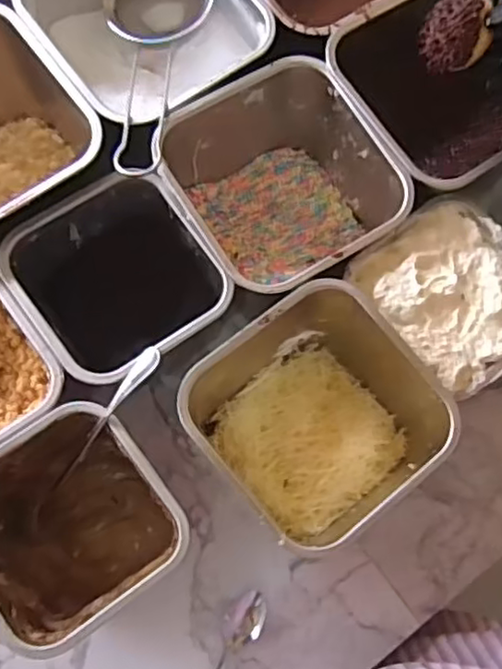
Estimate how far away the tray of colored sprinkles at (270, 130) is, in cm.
45.8
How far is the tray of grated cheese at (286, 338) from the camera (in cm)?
43.6
